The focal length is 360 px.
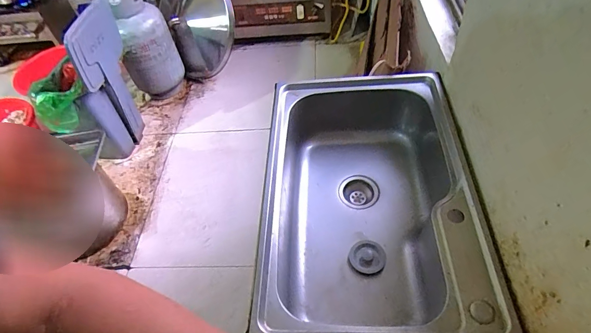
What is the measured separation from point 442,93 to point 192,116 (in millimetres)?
1599

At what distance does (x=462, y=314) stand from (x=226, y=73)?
1.982 meters

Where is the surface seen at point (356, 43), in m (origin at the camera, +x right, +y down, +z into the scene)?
(0.408, -0.827, 2.396)

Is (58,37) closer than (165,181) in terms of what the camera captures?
No

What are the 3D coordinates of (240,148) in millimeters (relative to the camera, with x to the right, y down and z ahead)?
(-290, -94, 1865)

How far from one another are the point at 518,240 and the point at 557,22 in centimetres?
32.9

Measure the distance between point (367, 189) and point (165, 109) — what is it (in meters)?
1.565

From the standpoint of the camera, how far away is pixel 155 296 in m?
0.335

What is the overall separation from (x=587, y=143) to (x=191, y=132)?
1850 mm

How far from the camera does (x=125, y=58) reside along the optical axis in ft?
6.332

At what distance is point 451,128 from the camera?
843 mm

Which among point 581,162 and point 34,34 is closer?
point 581,162

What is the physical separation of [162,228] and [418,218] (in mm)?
1196

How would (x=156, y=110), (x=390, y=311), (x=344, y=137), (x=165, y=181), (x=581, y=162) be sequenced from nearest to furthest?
(x=581, y=162) < (x=390, y=311) < (x=344, y=137) < (x=165, y=181) < (x=156, y=110)

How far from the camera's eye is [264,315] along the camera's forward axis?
0.625m

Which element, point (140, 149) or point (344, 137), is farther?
point (140, 149)

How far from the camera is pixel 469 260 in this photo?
0.649 metres

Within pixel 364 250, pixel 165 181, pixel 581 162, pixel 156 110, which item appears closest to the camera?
pixel 581 162

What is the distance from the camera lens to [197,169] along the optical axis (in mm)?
1837

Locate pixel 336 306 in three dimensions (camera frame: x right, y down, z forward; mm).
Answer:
(92, 311, 791)

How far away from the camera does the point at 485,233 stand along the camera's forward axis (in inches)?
26.46

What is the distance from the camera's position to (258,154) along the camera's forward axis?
1832mm

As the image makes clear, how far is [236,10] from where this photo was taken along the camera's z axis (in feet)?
7.404
